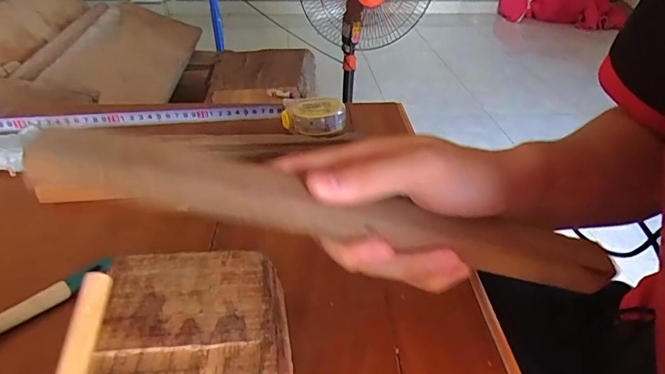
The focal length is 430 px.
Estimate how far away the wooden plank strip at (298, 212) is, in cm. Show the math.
Edge pixels: (26, 149), (611, 261)
Actual span ≈ 32.0 cm
Apparent span = √((611 - 26)² + (261 - 149)²) = 596 px
Distance from the camera = focal length × actual span / apparent span = 430 × 32.0 / 596 = 23.1 cm
